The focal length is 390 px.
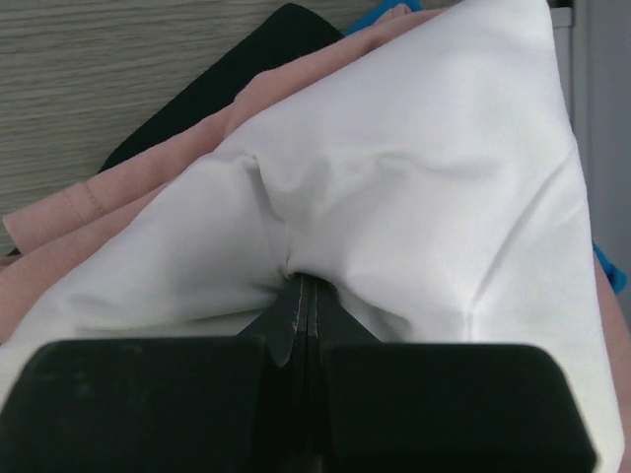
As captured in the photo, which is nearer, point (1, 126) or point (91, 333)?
point (91, 333)

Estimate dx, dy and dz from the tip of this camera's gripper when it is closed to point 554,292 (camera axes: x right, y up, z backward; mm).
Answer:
(100, -5, -7)

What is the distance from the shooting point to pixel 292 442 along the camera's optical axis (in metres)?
0.073

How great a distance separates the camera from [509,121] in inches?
5.76

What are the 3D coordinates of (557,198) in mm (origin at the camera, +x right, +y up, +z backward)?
(98, 15, -157)

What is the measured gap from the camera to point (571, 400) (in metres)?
0.032

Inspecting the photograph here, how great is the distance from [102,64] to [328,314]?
0.152 metres

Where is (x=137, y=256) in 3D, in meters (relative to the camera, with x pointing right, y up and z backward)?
(-0.059, -0.007, -0.126)

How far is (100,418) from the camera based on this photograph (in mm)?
30

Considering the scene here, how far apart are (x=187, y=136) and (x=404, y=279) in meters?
0.103

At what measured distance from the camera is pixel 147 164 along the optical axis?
15.3cm

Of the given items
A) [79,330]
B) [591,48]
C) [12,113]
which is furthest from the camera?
[591,48]

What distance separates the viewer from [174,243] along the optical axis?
128mm

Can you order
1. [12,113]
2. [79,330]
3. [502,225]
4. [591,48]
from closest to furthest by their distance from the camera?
1. [79,330]
2. [502,225]
3. [12,113]
4. [591,48]

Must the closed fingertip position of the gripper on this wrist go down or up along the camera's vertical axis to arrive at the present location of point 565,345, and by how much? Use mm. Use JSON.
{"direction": "down", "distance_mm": 27}

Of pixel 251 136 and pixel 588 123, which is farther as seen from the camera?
pixel 588 123

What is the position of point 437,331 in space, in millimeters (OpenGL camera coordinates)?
(40, -31, -127)

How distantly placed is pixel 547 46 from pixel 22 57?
0.218 metres

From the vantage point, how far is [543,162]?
0.501 ft

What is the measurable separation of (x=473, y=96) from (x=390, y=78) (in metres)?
0.032

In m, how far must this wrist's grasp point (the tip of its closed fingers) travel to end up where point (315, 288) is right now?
0.026

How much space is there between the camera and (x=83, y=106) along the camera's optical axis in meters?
0.169

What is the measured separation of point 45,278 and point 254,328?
9.3 cm

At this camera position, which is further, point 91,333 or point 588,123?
point 588,123

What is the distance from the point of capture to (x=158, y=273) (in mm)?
127

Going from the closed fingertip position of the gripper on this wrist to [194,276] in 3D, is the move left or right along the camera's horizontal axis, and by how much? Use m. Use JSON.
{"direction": "left", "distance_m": 0.039}

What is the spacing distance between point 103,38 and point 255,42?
6.6 centimetres
